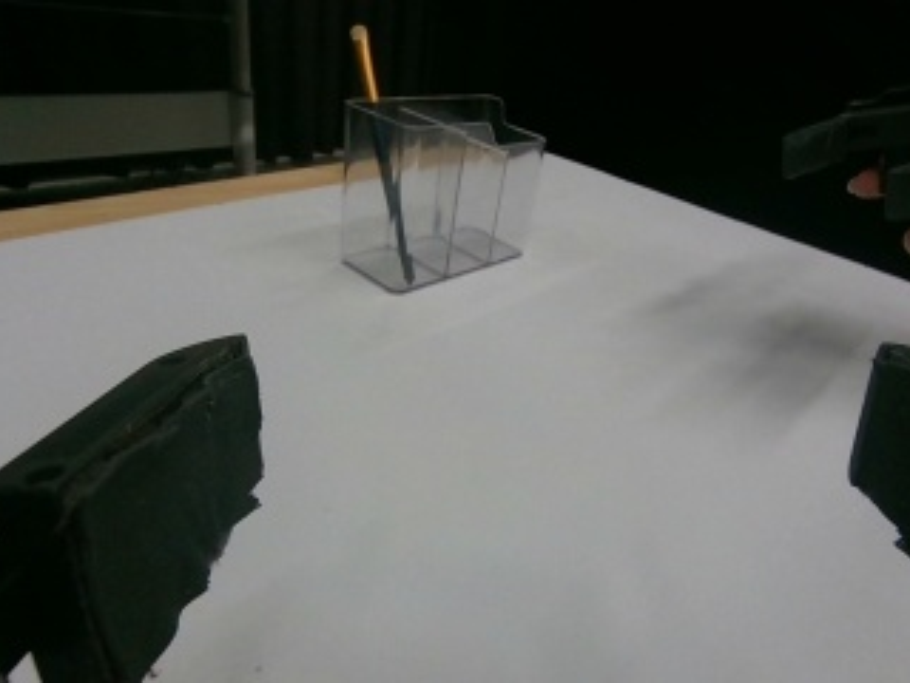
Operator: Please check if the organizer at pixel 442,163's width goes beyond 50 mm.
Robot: yes
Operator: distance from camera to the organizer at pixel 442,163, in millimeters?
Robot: Maybe 357 mm.
